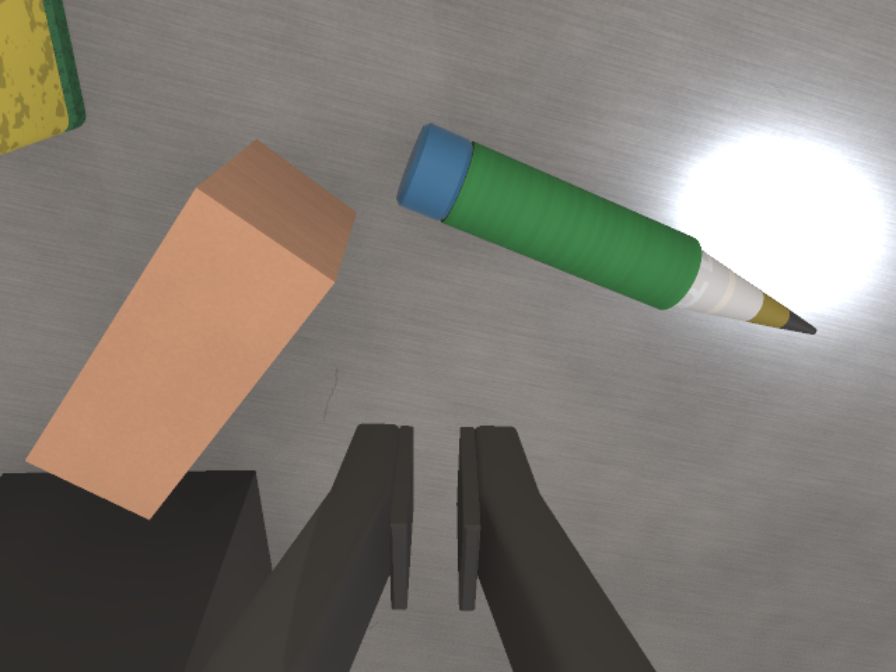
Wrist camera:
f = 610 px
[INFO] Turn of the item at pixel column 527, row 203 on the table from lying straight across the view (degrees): 23
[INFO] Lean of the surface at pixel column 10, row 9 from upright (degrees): 0
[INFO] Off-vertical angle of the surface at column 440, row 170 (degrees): 72
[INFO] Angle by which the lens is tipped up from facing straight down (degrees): 28
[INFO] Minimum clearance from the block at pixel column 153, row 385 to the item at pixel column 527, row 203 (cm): 1.1
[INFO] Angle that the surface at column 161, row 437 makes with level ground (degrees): 0
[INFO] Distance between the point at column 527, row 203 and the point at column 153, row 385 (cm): 7.9
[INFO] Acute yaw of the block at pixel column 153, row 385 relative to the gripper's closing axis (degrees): 52
